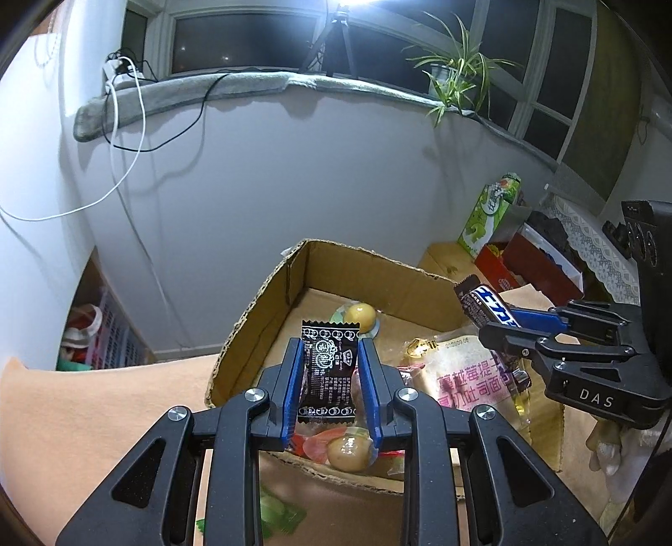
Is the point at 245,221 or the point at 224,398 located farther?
the point at 245,221

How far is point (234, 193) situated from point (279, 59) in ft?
2.925

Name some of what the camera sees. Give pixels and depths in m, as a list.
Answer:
- red box (529, 261): 0.611 m
- open cardboard box (261, 319): 0.181 m
- small black sachet (330, 378): 0.112 m
- green carton (496, 210): 0.680 m

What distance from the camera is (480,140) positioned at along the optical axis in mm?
563

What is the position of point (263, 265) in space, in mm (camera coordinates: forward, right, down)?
(648, -175, -35)

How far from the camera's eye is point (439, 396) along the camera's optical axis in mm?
162

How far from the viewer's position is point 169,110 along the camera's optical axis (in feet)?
1.039

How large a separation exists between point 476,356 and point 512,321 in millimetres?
49

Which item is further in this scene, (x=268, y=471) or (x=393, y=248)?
(x=393, y=248)

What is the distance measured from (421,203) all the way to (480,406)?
690mm

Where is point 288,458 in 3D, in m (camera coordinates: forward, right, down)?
(0.104, -0.021, 0.088)

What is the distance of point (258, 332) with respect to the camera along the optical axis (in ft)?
0.598

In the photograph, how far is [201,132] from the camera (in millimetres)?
374

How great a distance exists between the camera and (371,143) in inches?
19.70

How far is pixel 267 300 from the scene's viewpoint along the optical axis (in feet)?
0.602

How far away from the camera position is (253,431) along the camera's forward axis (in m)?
0.064

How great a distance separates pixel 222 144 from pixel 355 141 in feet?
0.882

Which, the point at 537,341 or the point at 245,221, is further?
the point at 245,221
